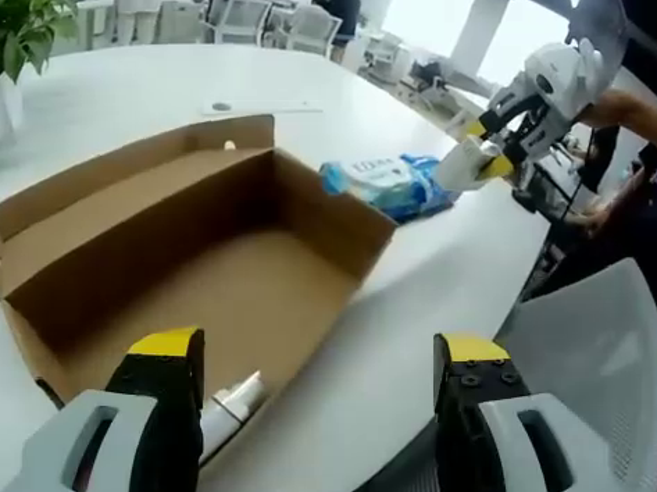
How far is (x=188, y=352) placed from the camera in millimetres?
89

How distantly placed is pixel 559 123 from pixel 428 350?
28.5cm

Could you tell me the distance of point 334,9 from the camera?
258.0 cm

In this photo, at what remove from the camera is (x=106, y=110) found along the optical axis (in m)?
0.379

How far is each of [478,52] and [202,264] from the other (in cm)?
551.2

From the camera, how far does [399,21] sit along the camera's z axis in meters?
4.128

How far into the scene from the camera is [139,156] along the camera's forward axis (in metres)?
0.293

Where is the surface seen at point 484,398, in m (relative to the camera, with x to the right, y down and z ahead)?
(0.045, 0.045, 0.068)

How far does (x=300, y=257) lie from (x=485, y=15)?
5.674 m

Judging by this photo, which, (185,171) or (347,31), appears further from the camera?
(347,31)

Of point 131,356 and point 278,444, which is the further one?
point 278,444

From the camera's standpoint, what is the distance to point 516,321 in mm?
358

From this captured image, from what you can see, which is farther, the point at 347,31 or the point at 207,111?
the point at 347,31

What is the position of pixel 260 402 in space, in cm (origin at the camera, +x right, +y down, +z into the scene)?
(-4.8, 11.7, 19.2)

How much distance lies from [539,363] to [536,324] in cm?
9.1

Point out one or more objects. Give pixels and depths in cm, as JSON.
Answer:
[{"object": "white table", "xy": [439, 292], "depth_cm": 36.1}, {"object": "open shoe box", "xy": [175, 257], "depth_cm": 25.0}, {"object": "blue tissue pack", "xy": [391, 182], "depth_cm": 36.6}]

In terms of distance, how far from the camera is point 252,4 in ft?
6.414

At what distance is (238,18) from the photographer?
2.016 meters
